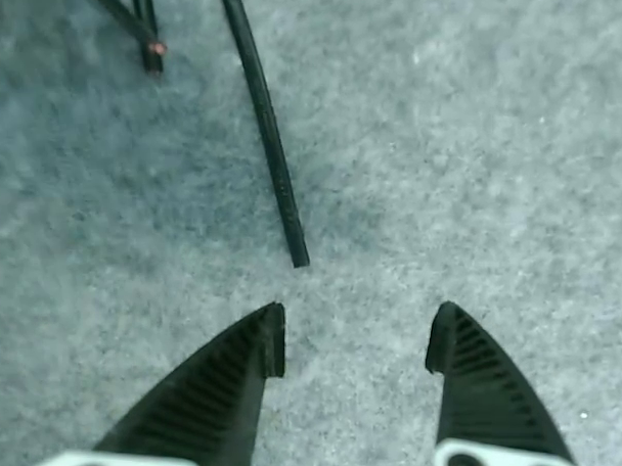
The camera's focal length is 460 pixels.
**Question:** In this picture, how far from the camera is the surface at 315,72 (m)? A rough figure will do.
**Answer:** about 0.14 metres

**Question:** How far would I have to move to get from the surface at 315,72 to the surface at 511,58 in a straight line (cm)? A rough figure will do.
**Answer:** about 6 centimetres

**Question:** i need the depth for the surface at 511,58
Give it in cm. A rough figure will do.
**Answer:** about 14 centimetres

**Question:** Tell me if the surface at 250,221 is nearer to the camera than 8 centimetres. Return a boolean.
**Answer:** false

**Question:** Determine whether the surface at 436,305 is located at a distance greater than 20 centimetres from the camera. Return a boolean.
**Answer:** false

